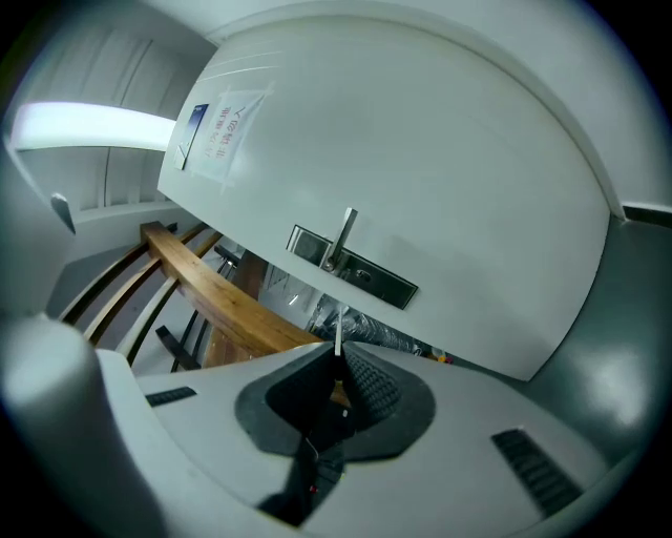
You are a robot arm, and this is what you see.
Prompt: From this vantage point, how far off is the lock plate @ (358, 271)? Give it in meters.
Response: around 0.376 m

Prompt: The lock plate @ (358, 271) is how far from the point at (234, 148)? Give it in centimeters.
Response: around 52.6 cm

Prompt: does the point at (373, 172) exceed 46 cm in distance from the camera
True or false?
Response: false

